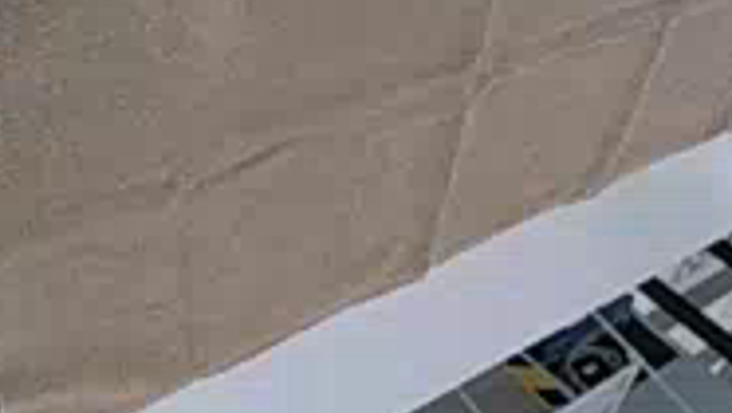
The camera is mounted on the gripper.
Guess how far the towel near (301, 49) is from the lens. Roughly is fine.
42 cm
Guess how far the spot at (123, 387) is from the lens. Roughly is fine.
47 cm
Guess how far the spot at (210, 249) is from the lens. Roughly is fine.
46 cm
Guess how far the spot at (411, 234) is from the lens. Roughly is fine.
58 cm
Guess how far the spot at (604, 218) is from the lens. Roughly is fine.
79 cm
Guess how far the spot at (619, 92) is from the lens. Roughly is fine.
65 cm
